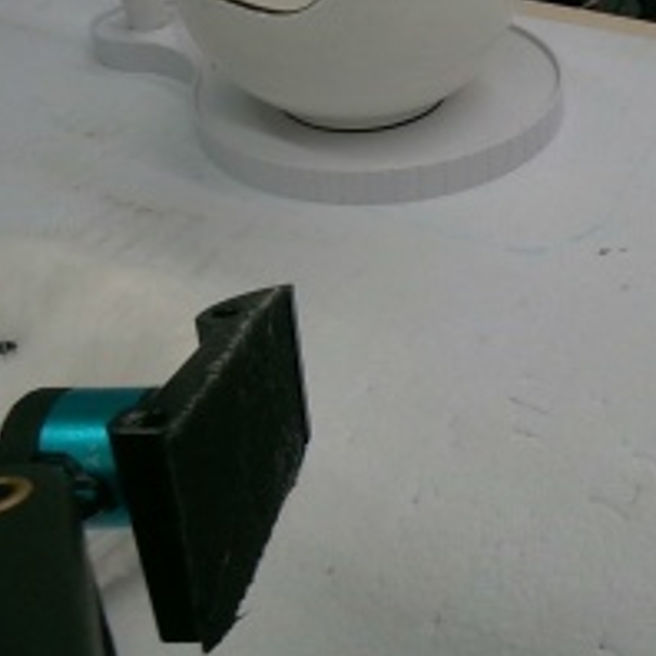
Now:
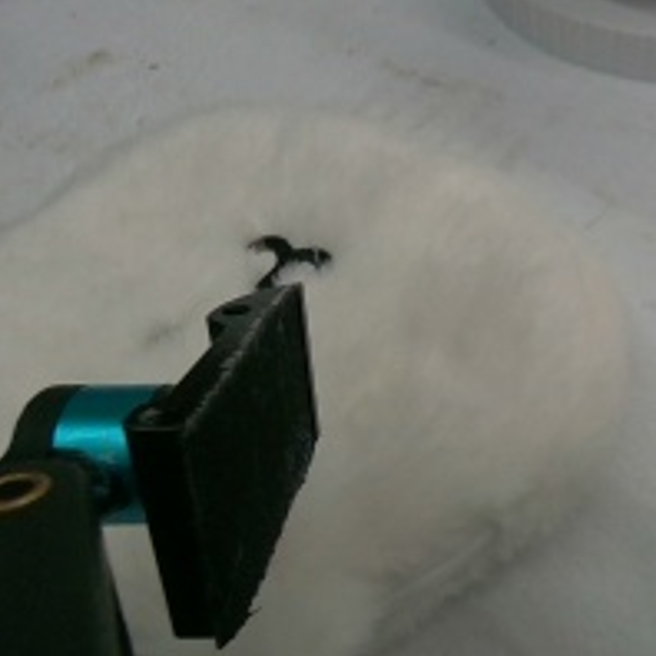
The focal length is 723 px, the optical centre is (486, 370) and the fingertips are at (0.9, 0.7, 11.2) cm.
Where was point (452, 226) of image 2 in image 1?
[117, 315]
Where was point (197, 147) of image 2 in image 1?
out of view
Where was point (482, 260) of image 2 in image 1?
[136, 336]
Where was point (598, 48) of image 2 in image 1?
[284, 179]
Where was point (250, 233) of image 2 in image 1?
out of view
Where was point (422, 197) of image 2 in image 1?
[94, 294]
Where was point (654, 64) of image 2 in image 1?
[326, 190]
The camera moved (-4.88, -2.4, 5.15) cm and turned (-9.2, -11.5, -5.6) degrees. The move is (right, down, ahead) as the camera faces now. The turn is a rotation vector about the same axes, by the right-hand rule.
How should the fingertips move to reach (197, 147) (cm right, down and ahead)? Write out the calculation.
Match in image 1: out of view, so can't triangulate
Depth by eye ≈ 20.4 cm
Right of the camera = (x - centre x) · depth / focal length = (197 - 486) · 20.4 / 723 = -8.2 cm
Down from the camera = (y - centre y) · depth / focal length = (147 - 370) · 20.4 / 723 = -6.3 cm
From the fingertips = (right, down, depth) - fingertips = (-8.2, -6.3, 20.4) - (0.9, 0.7, 11.2) = (-9.1, -7.0, 9.2) cm
Is that point where the fingertips would close? no
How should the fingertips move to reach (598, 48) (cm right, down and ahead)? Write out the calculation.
Match in image 1: (284, 179)
Lens distortion: small
With the camera's turn undone = (284, 179) rotated by (9.2, 11.5, 5.6) degrees = (453, 44)
Shift in x = 453 - 598 = -145 px
Pixels from centre = 453 - 486 = -33 px
Depth = (focal length · move right - pixels from centre · move ahead) / shift = (723 · (-4.88) - (-33) · 5.15) / (-145) = (-3528.24 - (-169.95)) / (-145) = -3358.29 / (-145) = 23.2 cm
Right of the camera = (x - centre x) · depth / focal length = (598 - 486) · 23.2 / 723 = 3.6 cm
Down from the camera = (y - centre y) · depth / focal length = (48 - 370) · 23.2 / 723 = -10.3 cm
From the fingertips = (right, down, depth) - fingertips = (3.6, -10.3, 23.2) - (0.9, 0.7, 11.2) = (2.7, -11.0, 12.0) cm
Is that point where the fingertips would close? no
